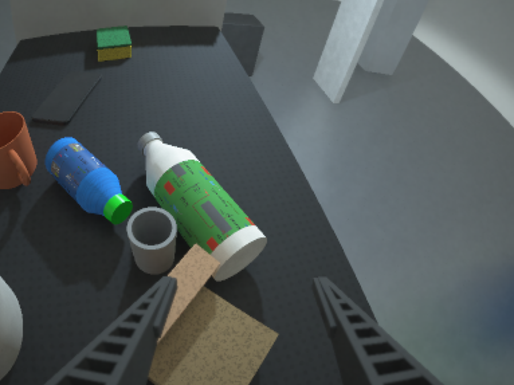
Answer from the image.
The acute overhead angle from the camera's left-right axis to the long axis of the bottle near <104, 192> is 35°.
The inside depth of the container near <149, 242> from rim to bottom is 5 cm.
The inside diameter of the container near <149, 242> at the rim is 4 cm.
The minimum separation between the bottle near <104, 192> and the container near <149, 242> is 3 cm.
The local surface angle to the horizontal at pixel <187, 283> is 12°.
